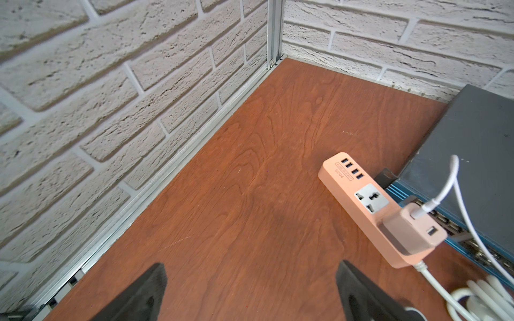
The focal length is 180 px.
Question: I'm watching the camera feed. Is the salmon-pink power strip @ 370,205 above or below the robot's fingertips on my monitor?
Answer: above

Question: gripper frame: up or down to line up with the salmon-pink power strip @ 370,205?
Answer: down

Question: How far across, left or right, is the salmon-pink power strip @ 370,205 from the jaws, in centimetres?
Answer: right by 16.0

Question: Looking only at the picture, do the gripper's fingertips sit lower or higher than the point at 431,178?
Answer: lower

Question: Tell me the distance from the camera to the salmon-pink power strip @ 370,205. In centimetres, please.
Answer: 24.6

